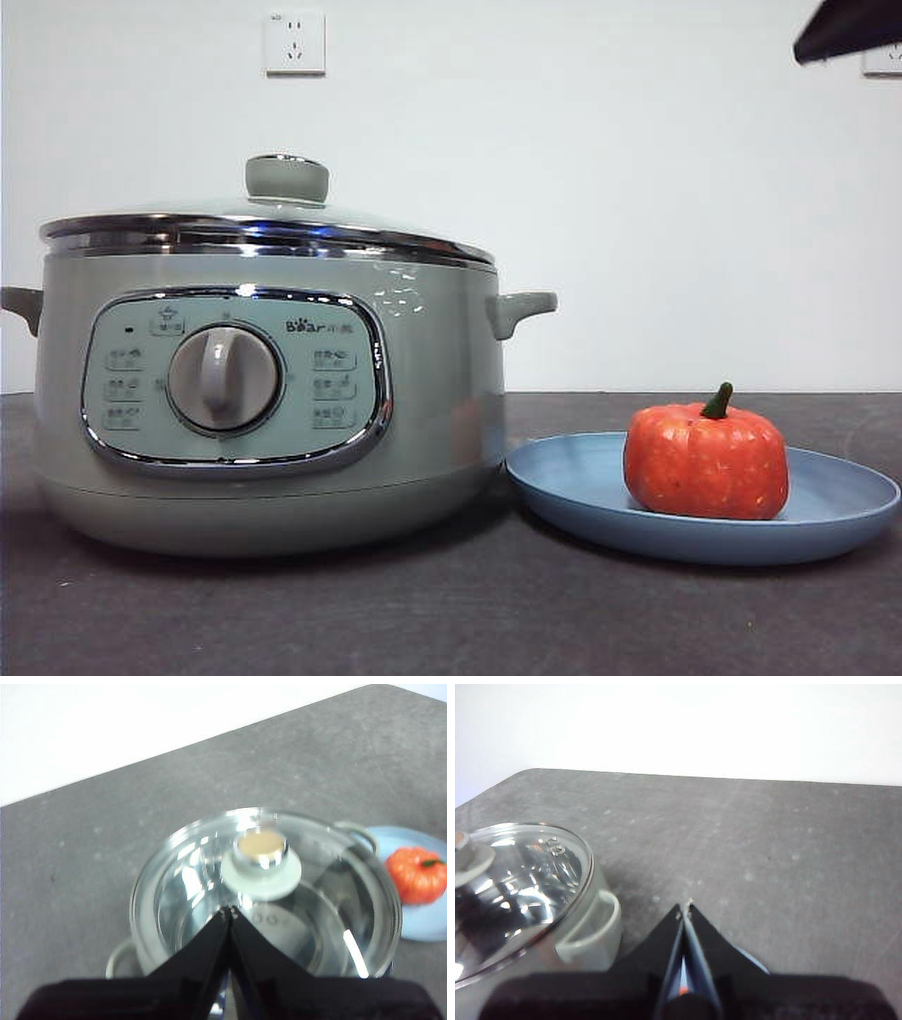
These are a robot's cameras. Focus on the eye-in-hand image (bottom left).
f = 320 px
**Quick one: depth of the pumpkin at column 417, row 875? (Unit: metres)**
0.400

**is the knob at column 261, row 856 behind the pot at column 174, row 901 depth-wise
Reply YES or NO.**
NO

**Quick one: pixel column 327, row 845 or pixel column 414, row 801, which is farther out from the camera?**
pixel column 414, row 801

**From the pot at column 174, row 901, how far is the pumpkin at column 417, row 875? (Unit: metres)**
0.301

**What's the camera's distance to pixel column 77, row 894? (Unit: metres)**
0.492

